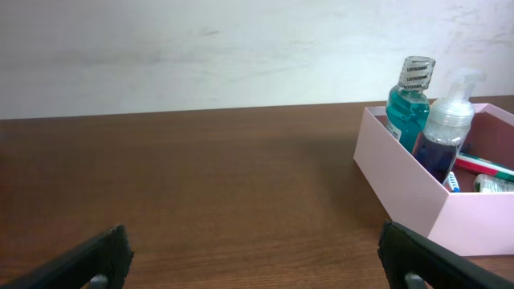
> What's the physical length of the teal bottle?
9.9 centimetres
> Find the depth of the teal bottle.
30.1 centimetres
